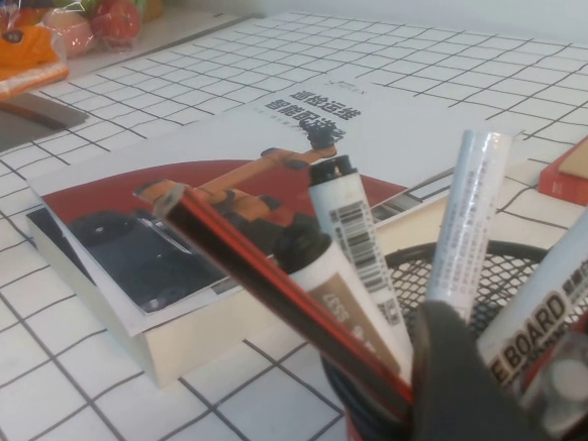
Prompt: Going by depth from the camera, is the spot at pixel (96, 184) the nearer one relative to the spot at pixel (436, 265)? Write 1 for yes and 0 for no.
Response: 0

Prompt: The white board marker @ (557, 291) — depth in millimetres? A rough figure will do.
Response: The camera sees the white board marker @ (557, 291) at a depth of 175 mm.

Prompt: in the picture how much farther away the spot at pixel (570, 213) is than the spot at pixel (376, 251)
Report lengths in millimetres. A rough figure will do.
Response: With the spot at pixel (376, 251) set to zero depth, the spot at pixel (570, 213) sits at 220 mm.

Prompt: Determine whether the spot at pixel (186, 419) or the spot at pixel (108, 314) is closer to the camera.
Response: When the spot at pixel (186, 419) and the spot at pixel (108, 314) are compared by distance to the camera, the closer is the spot at pixel (186, 419).

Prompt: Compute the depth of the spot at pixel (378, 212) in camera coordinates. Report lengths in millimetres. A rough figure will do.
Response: The z-distance from the camera to the spot at pixel (378, 212) is 349 mm.

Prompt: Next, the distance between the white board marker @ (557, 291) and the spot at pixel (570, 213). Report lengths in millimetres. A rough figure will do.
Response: From the white board marker @ (557, 291) to the spot at pixel (570, 213) it is 244 mm.

